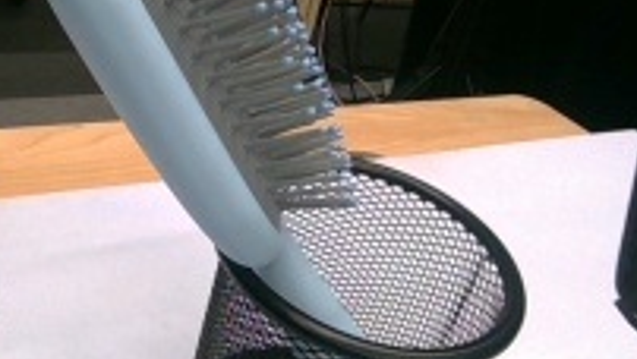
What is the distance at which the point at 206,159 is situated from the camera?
0.13m

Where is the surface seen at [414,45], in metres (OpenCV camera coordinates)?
(0.208, -0.298, 1.536)

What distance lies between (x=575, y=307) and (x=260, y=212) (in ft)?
0.89

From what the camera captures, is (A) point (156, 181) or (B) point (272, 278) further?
(A) point (156, 181)

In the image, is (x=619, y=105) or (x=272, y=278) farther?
(x=619, y=105)

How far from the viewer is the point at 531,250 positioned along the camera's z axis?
15.92 inches

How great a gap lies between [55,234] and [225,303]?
0.501ft

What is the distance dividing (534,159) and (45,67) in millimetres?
1454

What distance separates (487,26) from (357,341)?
1364mm

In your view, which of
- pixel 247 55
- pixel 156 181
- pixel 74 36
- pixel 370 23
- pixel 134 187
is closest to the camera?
pixel 74 36

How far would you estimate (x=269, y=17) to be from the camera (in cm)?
13.1

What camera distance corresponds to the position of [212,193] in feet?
0.45

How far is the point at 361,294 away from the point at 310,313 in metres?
0.07

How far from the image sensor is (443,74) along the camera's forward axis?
58.92 inches

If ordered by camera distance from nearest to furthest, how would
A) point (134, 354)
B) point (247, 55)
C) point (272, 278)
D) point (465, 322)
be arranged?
1. point (247, 55)
2. point (272, 278)
3. point (465, 322)
4. point (134, 354)

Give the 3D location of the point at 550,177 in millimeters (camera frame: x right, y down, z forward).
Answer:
(153, -2, 483)

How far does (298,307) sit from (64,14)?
9.6 centimetres

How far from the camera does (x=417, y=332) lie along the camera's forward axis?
24.1 cm

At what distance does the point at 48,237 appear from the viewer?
0.30 m

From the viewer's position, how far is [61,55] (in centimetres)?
172.5

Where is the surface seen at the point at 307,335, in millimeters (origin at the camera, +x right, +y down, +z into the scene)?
(-3, 37, 165)

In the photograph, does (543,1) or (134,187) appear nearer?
(134,187)

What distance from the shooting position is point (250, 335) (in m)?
0.18
